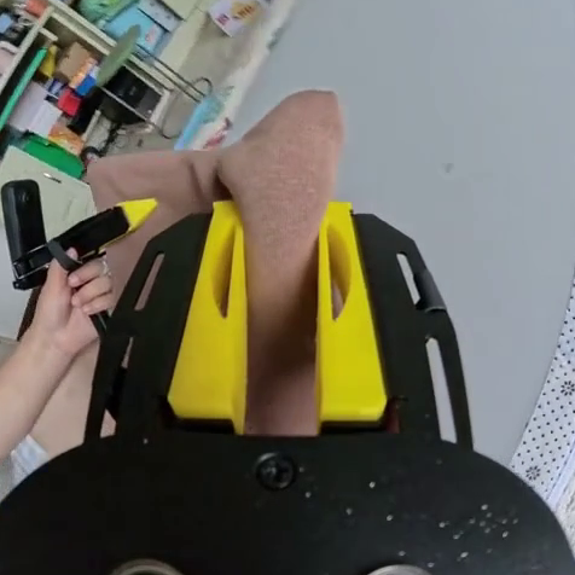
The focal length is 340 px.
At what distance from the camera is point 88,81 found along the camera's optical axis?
4.772 feet

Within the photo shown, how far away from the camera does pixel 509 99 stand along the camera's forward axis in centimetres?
22.3

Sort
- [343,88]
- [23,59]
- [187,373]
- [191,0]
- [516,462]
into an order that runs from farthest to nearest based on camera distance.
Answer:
[191,0] → [23,59] → [343,88] → [516,462] → [187,373]

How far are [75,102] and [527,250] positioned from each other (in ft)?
7.73

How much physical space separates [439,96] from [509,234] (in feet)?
0.49

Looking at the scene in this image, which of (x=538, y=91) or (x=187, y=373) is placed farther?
(x=538, y=91)

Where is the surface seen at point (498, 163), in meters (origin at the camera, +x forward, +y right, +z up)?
(0.224, 0.167, 0.088)

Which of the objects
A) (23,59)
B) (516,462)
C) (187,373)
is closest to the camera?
(187,373)

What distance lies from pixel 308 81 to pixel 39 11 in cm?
186.3

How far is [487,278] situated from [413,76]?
0.21m

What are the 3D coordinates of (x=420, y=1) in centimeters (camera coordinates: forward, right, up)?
(29.0, 16.7, 32.8)

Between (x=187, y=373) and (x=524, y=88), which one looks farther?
(x=524, y=88)

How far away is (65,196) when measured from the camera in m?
1.60

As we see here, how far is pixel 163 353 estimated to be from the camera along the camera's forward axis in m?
0.07

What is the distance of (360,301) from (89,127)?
2.41 meters

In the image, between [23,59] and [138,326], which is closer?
[138,326]

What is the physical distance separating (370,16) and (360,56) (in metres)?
0.07

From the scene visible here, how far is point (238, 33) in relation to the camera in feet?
4.82

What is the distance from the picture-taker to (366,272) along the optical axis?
89 mm

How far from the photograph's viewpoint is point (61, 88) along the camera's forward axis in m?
1.56

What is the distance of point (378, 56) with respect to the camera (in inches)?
12.38

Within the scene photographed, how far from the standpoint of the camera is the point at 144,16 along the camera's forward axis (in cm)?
151.2

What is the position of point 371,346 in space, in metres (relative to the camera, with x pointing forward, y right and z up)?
(0.075, 0.018, -0.013)
